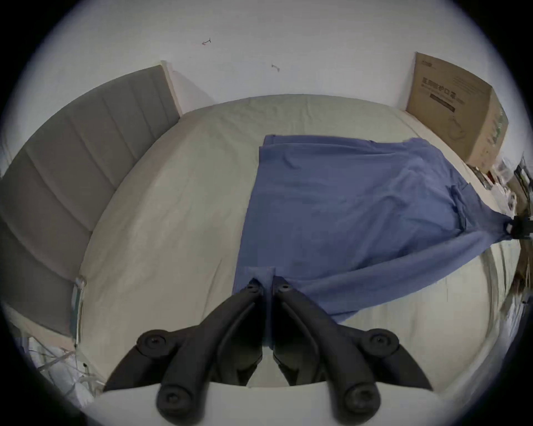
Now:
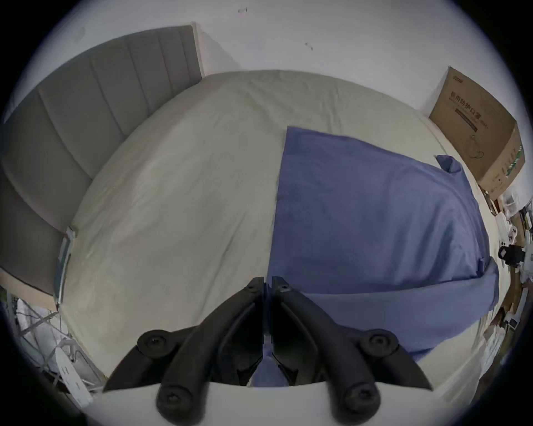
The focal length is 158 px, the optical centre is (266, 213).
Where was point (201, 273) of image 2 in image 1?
[192, 307]
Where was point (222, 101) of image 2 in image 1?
[198, 141]
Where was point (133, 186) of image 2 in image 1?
[129, 236]
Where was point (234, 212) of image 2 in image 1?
[213, 253]
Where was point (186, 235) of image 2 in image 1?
[177, 277]
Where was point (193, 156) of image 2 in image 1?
[175, 204]
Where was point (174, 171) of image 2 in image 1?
[162, 220]
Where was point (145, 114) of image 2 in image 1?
[132, 161]
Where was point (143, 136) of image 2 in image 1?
[133, 185]
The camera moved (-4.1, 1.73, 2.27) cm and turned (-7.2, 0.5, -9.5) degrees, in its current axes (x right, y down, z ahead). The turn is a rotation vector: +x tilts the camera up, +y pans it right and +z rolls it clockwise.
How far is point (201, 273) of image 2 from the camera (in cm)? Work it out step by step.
Match in image 1: (192, 307)
Lens distortion: too large to triangulate
Estimated depth ≈ 14.5 cm
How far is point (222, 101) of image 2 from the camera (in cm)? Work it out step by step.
Match in image 1: (198, 141)
Lens distortion: too large to triangulate
Estimated depth ≈ 35.3 cm
